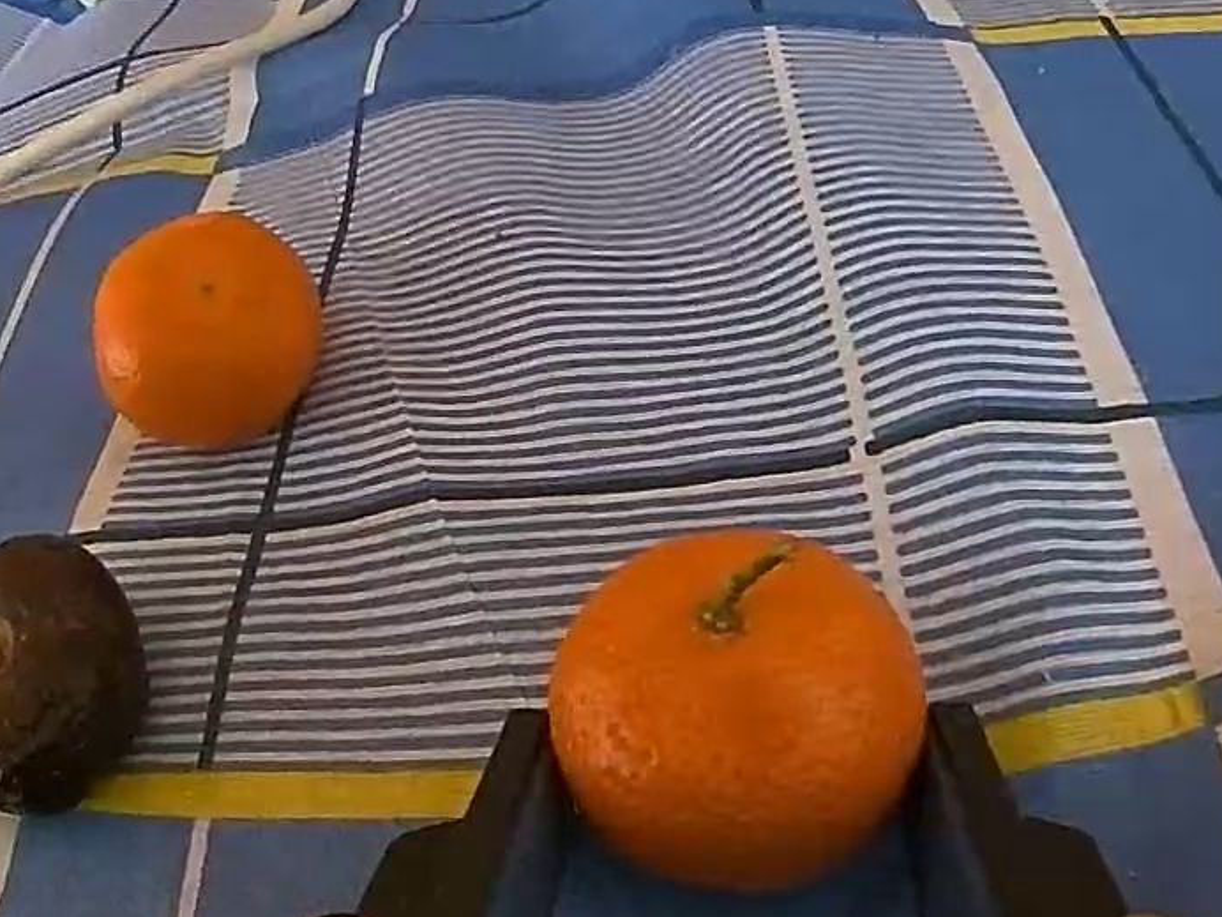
If the stemmed orange at (737,709) were nudged slightly to the left in the image, would the gap between it and the dark fruit at (22,674) in the photo shrink?
Answer: yes
After spinning the image half a turn, is the dark fruit at (22,674) on the right-hand side?
Answer: yes
